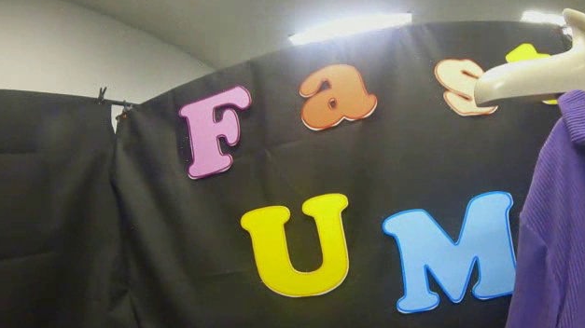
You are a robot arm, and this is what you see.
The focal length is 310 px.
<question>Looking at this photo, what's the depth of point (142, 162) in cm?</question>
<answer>I'd estimate 92.6 cm.</answer>
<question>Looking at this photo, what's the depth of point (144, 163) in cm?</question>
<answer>I'd estimate 92.3 cm.</answer>
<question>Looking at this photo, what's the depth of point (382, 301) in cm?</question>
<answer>I'd estimate 62.9 cm.</answer>
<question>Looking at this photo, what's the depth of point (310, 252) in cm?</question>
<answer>I'd estimate 72.7 cm.</answer>
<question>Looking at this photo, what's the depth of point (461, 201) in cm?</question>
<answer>I'd estimate 64.7 cm.</answer>
